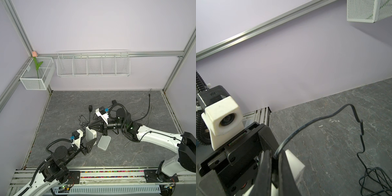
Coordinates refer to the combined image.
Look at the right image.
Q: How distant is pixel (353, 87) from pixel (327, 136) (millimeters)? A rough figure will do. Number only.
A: 362
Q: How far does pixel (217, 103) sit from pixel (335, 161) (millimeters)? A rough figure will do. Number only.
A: 367
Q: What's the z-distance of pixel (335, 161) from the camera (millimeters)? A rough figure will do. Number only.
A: 362
